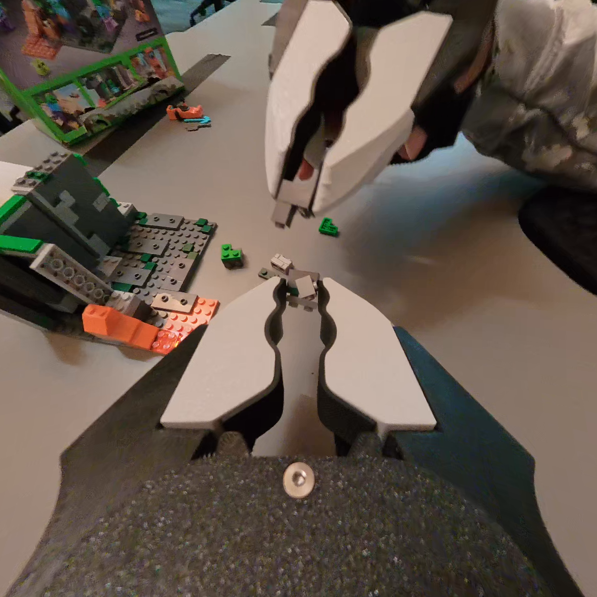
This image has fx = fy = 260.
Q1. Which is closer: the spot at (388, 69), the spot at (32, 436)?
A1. spot at (388, 69)

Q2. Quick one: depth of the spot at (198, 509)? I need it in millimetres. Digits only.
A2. 45

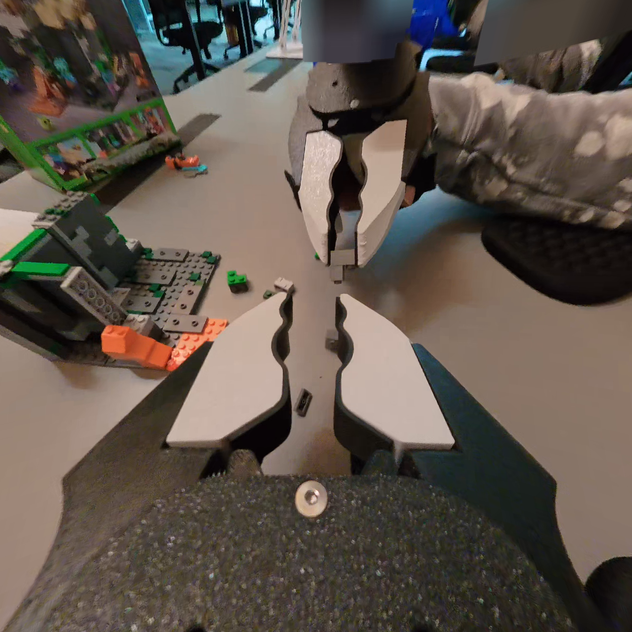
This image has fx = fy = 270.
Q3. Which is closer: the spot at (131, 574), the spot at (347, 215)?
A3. spot at (131, 574)

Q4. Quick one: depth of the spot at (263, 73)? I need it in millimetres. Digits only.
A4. 715

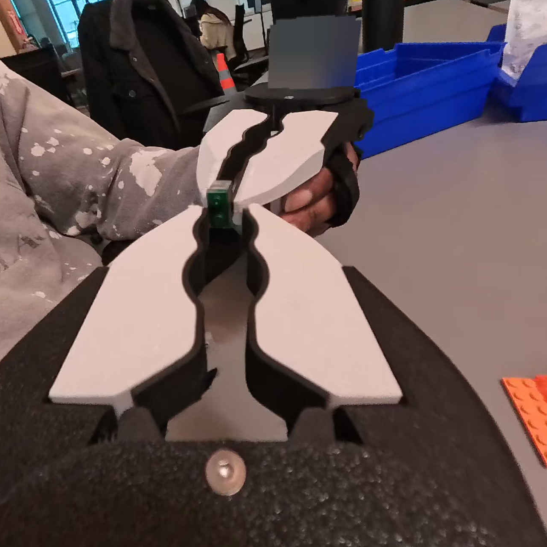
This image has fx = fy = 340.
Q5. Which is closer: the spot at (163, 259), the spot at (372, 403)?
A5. spot at (372, 403)

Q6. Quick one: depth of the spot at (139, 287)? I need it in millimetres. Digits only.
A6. 85

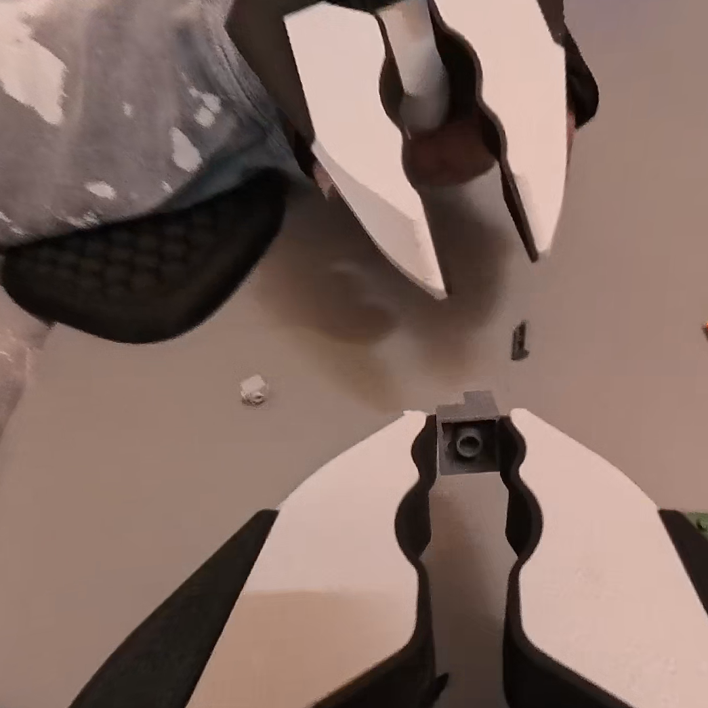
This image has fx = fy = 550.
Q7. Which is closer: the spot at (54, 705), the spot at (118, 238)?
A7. spot at (54, 705)

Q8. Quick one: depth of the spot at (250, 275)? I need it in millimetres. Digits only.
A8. 325

